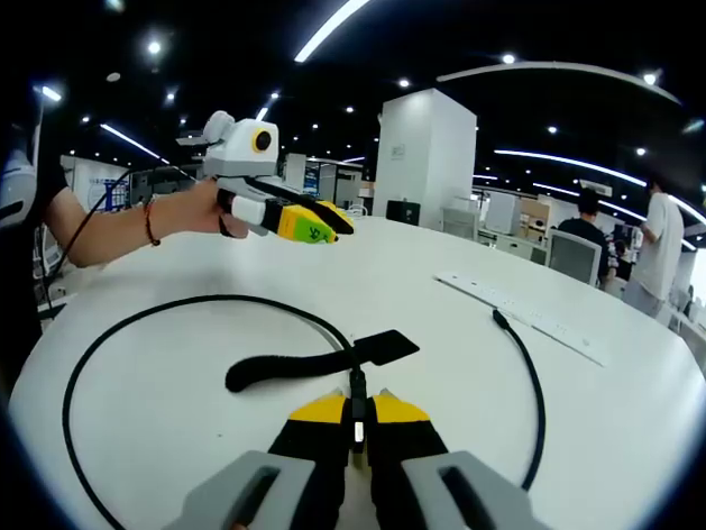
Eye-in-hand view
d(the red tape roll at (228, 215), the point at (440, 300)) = no red tape roll in view
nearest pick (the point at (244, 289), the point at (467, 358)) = the point at (467, 358)
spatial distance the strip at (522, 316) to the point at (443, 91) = 3425 millimeters
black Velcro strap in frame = yes
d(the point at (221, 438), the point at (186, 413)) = 27 millimeters
